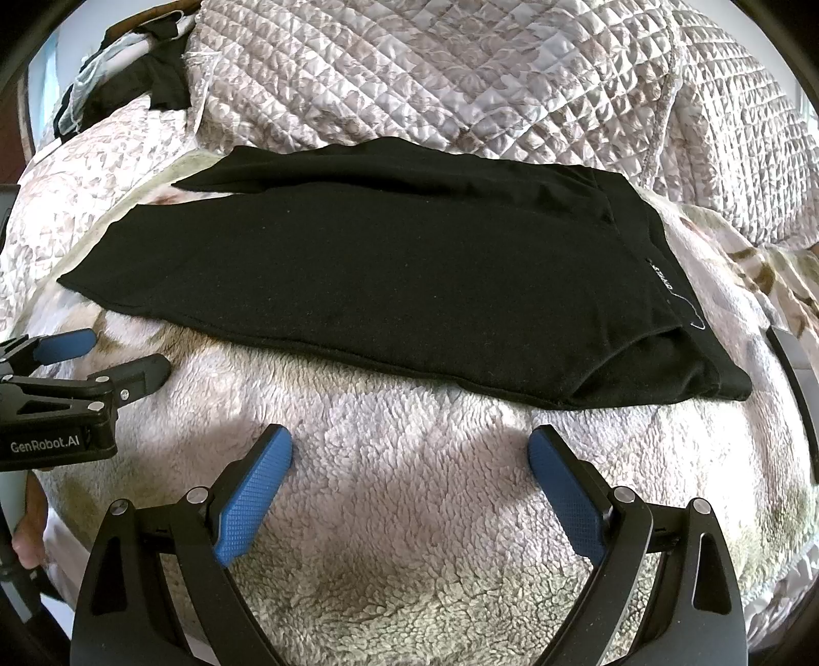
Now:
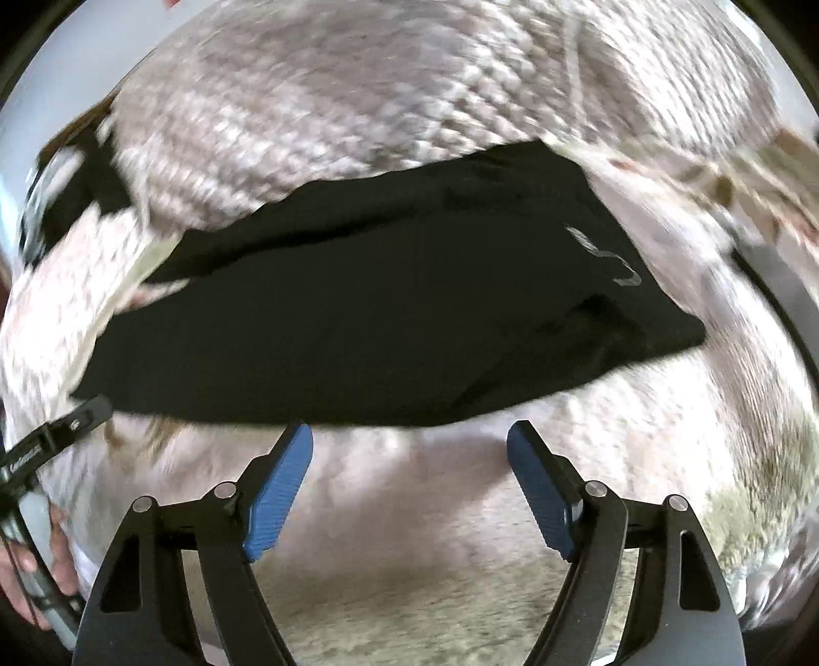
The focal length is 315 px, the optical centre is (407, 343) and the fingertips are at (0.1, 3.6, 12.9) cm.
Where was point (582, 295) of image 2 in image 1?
[667, 323]
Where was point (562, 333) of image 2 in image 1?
[654, 351]
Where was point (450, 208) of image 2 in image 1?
[541, 205]
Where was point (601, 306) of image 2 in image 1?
[680, 339]
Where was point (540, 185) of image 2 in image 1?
[622, 214]
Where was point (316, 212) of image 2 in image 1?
[399, 163]
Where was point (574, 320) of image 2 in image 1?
[662, 345]
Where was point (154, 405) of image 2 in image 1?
[159, 310]
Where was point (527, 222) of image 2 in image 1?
[614, 243]
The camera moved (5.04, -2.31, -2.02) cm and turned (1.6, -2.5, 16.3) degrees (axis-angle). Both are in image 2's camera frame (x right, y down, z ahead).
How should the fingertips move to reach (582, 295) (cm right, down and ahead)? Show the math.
Match in image 1: (667, 323)
Lens distortion: too large to triangulate
Depth ≈ 14.6 cm
Right of the camera ≈ 9.2 cm
Down from the camera ≈ -2.5 cm
Offset = (right, down, depth) − fingertips = (9.2, -2.5, 14.6) − (0.1, 3.6, 12.9) = (9.1, -6.1, 1.7) cm
Between the fingers? no
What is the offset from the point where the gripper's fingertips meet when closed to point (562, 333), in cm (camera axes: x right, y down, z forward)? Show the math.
Match in image 1: (654, 351)
Lens distortion: too large to triangulate
Depth ≈ 13.5 cm
Right of the camera ≈ 7.3 cm
Down from the camera ≈ -0.4 cm
Offset = (right, down, depth) − fingertips = (7.3, -0.4, 13.5) − (0.1, 3.6, 12.9) = (7.2, -4.0, 0.6) cm
Between the fingers? no
